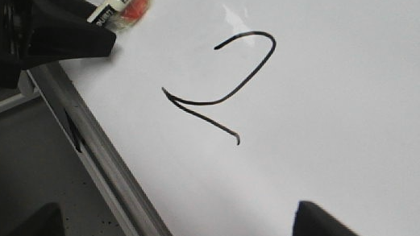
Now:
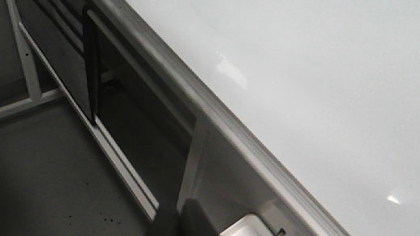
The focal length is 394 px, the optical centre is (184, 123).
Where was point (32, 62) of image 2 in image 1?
hidden
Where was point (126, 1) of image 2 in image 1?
[84, 100]
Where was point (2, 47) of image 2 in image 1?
out of view
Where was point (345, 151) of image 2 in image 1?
out of view
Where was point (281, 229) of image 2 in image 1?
out of view
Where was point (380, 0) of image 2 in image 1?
[384, 188]
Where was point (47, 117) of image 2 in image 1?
[41, 111]
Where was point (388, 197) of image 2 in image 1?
out of view
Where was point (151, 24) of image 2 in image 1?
[111, 138]
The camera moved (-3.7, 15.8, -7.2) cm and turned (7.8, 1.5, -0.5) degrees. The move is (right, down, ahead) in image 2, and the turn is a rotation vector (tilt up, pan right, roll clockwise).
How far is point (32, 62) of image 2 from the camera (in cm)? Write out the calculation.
Match in image 1: hidden, so can't triangulate
Depth ≈ 123.7 cm
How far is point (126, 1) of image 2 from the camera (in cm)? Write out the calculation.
Match in image 1: (84, 100)
Lens distortion: small
Without the rotation = (84, 100) rotated by (-7.8, -1.5, 0.5) degrees = (73, 153)
Disparity in y = 153 - 1 = 152 px
Pixels from centre = 153 - 123 = 30 px
Depth = (focal length * move down - pixels from centre * move ahead) / disparity = (394 * 15.8 - 30 * (-7.2)) / 152 = (6225.2 - (-216)) / 152 = 6441.2 / 152 = 42.4 cm
